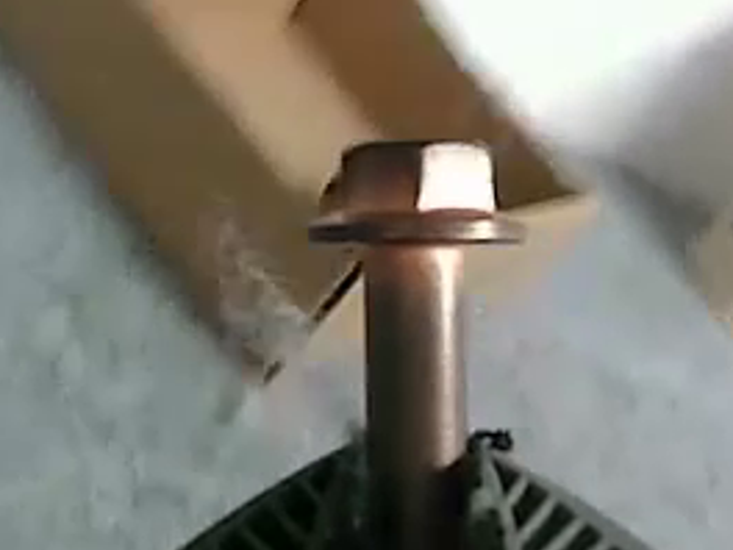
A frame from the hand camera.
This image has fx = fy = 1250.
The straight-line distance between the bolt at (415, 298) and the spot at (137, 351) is 22.6 cm.
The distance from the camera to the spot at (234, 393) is 34.2 cm.
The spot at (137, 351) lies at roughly 33.0 cm from the camera.
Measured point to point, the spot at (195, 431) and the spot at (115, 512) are 3.9 cm apart.
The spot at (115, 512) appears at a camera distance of 28.8 cm.
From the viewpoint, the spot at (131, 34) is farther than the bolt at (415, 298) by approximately 24.3 cm.
